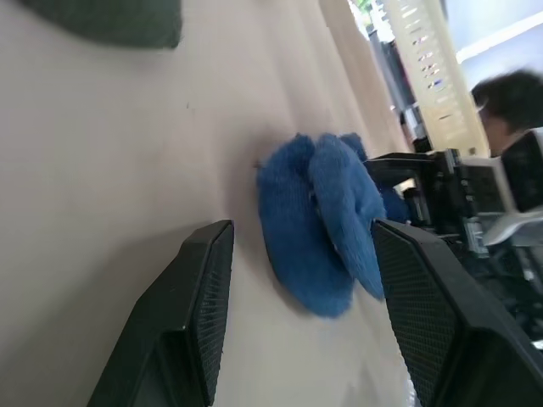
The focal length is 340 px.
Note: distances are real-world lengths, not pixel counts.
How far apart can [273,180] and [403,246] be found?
0.065 metres

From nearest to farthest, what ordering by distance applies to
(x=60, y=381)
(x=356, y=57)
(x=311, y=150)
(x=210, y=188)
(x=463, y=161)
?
1. (x=60, y=381)
2. (x=210, y=188)
3. (x=311, y=150)
4. (x=463, y=161)
5. (x=356, y=57)

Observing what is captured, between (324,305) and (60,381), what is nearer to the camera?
(60,381)

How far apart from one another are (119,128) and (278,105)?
0.357ft

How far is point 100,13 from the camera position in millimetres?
83

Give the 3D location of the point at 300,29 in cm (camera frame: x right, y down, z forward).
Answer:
(2.3, -14.1, 26.3)

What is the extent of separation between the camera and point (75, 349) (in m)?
0.065

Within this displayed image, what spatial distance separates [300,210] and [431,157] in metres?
0.149

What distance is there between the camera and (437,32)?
0.344m

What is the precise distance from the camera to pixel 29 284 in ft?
0.207

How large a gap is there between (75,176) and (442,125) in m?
0.398

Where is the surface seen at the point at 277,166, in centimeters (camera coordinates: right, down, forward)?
(0.2, -1.6, 13.7)

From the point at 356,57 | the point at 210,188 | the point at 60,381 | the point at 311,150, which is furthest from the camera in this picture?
the point at 356,57

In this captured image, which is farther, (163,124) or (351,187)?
(351,187)

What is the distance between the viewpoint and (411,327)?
0.243 ft

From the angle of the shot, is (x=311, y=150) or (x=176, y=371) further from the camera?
(x=311, y=150)

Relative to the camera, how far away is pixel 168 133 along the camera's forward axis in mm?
103

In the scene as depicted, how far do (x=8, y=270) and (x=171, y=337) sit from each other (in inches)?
1.30

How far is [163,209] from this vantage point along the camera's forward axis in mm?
92

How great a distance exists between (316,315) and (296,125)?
0.355ft

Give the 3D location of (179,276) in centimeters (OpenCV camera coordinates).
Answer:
(-2.1, 1.6, 7.5)

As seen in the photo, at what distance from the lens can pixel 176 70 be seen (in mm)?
113

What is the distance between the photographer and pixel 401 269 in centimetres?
8.1
